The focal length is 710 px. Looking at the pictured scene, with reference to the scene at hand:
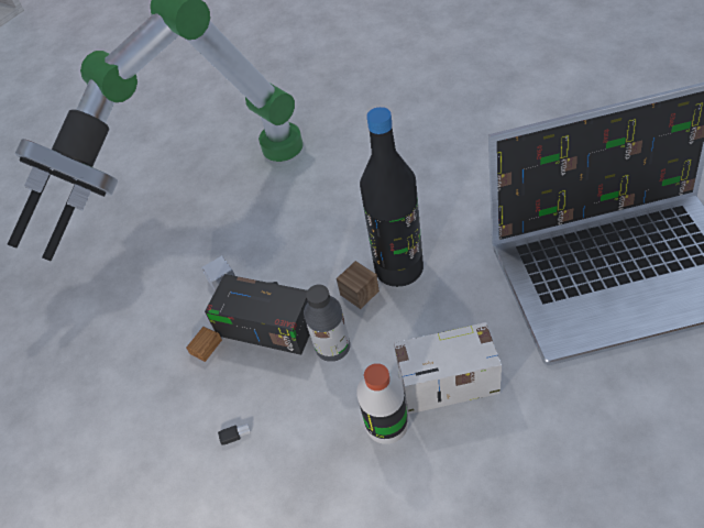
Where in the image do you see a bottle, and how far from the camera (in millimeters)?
(383,404), 846 millimeters

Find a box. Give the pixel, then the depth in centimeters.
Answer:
(260, 314), 99.4 centimeters

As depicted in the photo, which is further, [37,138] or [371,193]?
[37,138]

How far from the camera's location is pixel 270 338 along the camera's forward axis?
3.316 feet

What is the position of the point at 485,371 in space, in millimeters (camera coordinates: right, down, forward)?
(167, 134, 889)

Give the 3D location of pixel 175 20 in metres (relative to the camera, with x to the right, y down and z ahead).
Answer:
(-0.241, -0.332, 0.970)

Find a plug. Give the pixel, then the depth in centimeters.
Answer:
(232, 433), 94.6 centimeters

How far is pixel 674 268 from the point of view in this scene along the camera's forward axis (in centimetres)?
101.3

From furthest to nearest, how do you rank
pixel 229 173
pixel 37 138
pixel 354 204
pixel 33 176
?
pixel 37 138 > pixel 229 173 > pixel 354 204 > pixel 33 176

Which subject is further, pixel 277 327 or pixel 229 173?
pixel 229 173

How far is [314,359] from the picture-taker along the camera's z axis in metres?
1.015

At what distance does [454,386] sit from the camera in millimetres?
906

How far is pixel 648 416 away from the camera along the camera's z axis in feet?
2.944

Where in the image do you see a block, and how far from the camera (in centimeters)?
(204, 343), 103.0 centimeters

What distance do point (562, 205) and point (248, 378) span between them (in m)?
0.525

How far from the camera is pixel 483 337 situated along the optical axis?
0.913 metres

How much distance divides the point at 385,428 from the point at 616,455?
28.4cm

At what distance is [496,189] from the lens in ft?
3.320

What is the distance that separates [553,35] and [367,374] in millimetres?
895

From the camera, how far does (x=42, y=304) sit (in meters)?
1.147

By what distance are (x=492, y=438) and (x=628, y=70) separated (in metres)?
0.778
